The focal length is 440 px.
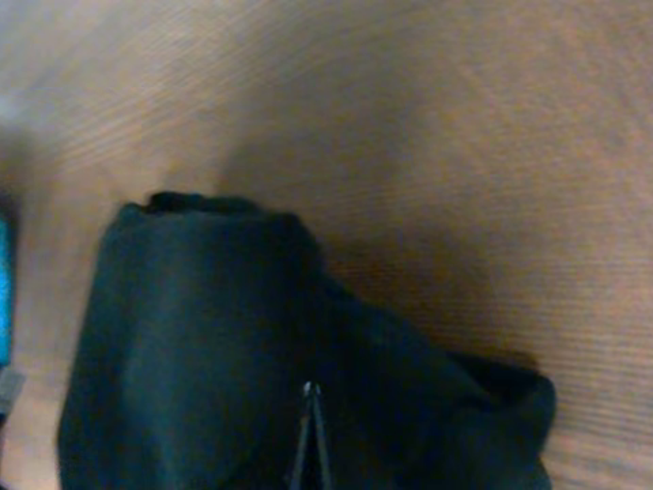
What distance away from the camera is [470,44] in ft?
0.469

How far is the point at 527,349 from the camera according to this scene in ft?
0.414

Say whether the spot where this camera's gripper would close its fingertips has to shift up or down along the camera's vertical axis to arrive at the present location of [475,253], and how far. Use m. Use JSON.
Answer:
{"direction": "up", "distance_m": 0.032}

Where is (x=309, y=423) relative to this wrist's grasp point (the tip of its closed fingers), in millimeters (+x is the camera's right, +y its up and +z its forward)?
(1, 6, -23)

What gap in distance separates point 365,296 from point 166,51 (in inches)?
7.80

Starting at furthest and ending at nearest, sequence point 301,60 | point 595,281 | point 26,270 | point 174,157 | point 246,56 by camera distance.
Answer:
point 26,270 > point 174,157 > point 246,56 > point 301,60 > point 595,281

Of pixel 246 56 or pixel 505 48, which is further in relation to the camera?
pixel 246 56

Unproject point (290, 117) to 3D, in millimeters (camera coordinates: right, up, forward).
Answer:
(-16, 55, 190)

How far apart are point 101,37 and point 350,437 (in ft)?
1.157

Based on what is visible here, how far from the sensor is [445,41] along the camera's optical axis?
0.485 ft

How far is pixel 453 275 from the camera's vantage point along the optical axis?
0.141 meters

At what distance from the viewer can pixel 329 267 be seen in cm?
17.2

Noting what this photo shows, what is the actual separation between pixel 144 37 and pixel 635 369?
0.989 feet

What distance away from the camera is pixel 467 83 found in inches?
5.61

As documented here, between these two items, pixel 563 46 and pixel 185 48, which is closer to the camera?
pixel 563 46

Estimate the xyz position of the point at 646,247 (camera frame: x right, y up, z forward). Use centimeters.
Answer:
(7.9, -0.1, 11.1)

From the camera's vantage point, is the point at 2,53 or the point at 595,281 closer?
the point at 595,281

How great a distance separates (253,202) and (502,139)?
0.110m

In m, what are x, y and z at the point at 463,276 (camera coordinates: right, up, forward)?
(0.042, -0.010, 0.139)

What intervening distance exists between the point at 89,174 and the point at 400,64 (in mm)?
252

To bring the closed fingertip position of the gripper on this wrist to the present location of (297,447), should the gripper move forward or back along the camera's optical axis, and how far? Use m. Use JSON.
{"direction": "back", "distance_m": 0.029}

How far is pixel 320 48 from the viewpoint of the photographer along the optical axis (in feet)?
0.599

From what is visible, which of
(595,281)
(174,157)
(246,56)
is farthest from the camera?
(174,157)

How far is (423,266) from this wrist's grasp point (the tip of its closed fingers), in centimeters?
6.9

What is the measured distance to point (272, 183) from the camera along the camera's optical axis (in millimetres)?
194

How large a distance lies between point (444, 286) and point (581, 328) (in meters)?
0.040

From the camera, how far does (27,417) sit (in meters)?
0.356
